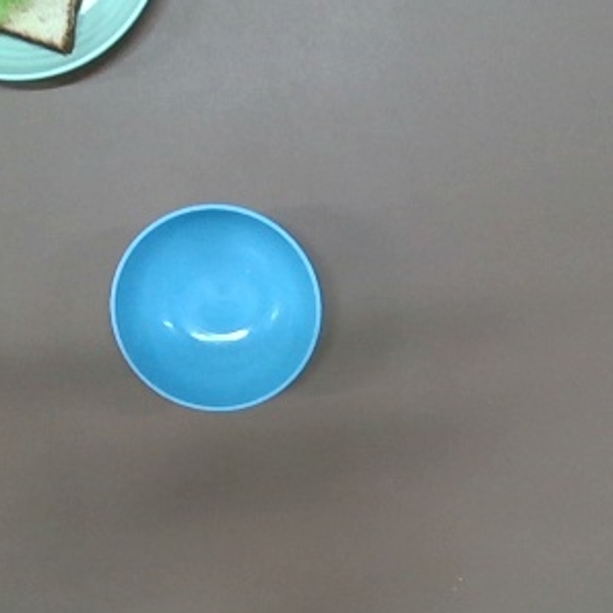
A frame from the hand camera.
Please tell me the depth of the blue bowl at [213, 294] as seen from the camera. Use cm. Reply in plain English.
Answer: The range from the camera to the blue bowl at [213, 294] is 54.7 cm.
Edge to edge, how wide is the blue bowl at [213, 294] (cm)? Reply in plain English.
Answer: The width of the blue bowl at [213, 294] is 13.4 cm.
